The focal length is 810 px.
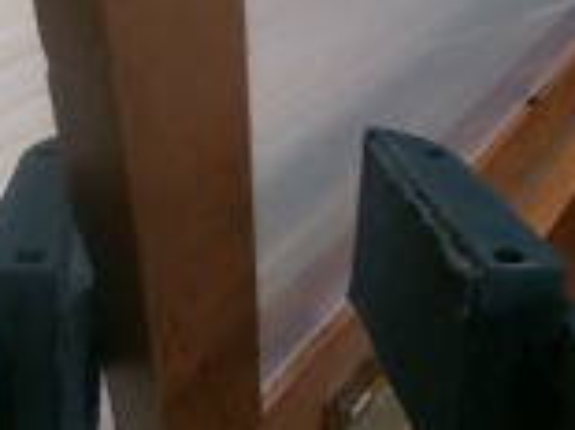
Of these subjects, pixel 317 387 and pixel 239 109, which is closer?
pixel 239 109

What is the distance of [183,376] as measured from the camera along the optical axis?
82mm

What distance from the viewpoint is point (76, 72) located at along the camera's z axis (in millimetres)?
63

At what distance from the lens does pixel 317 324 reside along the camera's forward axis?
113 mm

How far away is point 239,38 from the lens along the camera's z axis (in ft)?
0.236

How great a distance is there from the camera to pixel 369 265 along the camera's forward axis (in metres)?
0.096

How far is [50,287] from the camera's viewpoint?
6.9 cm

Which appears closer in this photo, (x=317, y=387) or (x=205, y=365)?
(x=205, y=365)

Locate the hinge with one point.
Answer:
(361, 413)

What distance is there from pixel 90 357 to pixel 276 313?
28 mm

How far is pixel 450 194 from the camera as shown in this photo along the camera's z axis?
0.084 meters

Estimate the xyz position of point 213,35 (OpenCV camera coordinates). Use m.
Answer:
(-0.007, -0.016, 0.069)

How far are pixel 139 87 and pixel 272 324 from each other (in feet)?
0.150

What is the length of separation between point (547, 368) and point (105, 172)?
41 mm

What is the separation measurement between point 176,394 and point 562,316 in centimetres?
3.7

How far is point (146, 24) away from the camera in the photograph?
0.062 metres

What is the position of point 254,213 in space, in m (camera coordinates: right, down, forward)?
(-0.004, 0.000, 0.083)

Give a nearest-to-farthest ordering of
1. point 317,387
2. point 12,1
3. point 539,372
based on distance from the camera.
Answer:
point 539,372 < point 317,387 < point 12,1
